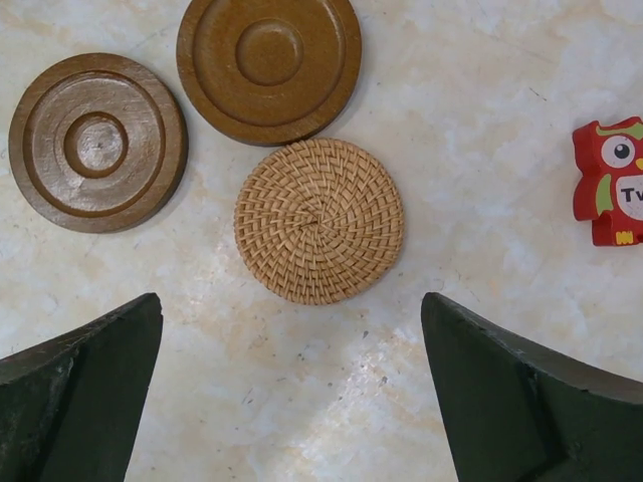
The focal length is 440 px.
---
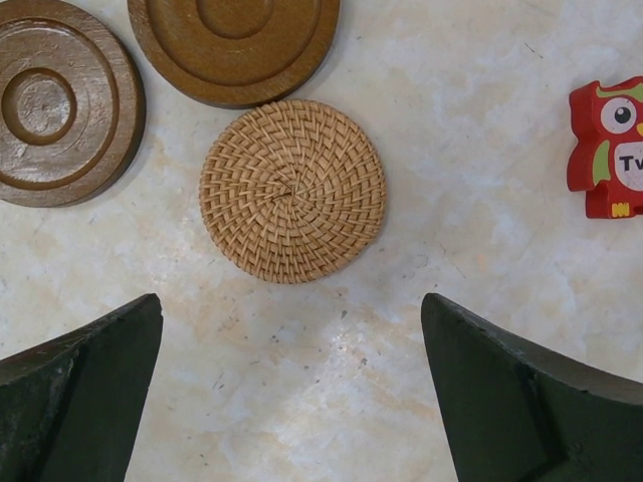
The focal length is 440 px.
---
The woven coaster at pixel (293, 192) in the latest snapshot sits 234 millimetres from the camera.
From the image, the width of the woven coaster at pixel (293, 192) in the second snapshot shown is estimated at 100 millimetres.
